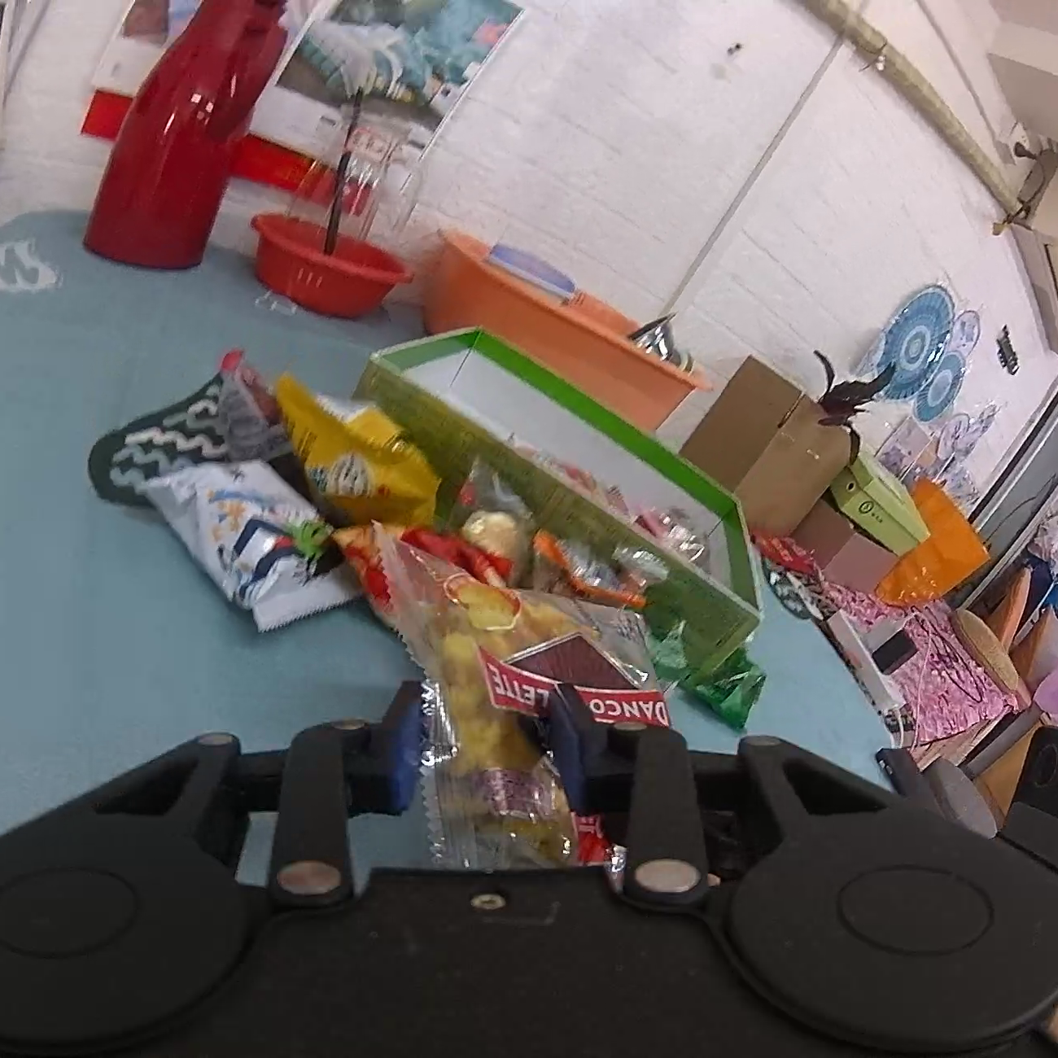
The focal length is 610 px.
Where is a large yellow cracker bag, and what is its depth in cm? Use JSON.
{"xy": [358, 456], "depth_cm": 26.3}
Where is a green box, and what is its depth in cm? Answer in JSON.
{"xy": [489, 380], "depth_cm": 52.2}
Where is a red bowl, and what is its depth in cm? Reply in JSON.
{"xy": [349, 284], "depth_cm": 52.7}
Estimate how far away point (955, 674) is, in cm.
118.0
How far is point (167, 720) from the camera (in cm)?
18.5
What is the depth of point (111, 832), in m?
0.061
